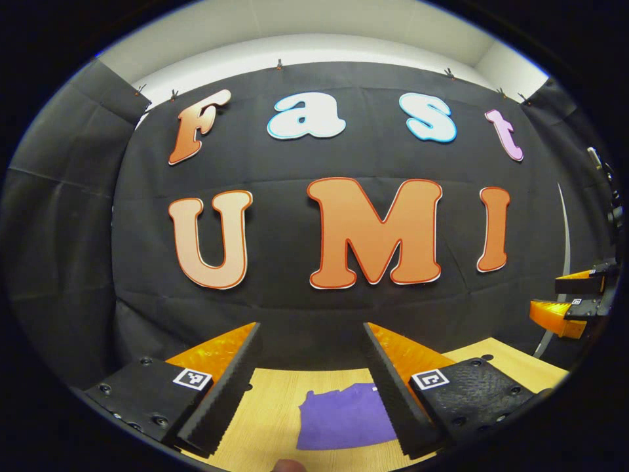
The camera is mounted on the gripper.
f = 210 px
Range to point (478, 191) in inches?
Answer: 20.0
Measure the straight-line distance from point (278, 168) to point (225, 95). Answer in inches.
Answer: 19.0
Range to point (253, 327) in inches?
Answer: 5.2
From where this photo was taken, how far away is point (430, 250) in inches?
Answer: 20.3
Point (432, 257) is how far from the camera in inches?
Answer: 20.3
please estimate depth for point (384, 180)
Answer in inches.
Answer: 21.1
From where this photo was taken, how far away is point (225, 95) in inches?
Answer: 23.4
